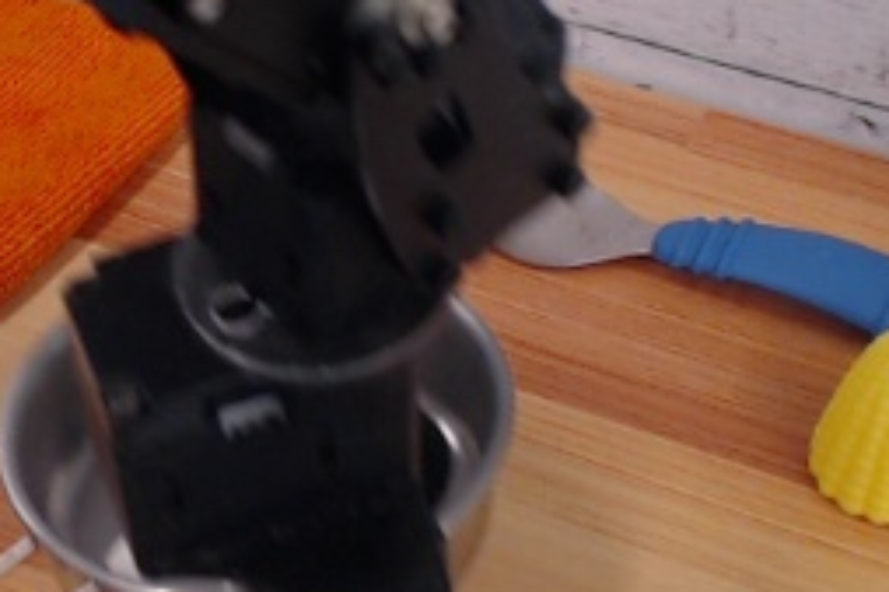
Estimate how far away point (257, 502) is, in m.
0.32
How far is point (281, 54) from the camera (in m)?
0.23
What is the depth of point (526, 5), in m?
0.29
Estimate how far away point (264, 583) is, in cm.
32.8
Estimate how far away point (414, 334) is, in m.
0.30
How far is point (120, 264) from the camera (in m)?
0.31
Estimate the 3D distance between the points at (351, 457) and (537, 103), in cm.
7.1
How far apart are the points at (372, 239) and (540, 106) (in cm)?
2.8
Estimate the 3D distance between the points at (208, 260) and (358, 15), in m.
0.08
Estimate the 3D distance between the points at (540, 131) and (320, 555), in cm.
8.2
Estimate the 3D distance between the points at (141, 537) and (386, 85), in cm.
10.2
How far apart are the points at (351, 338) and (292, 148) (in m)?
0.03
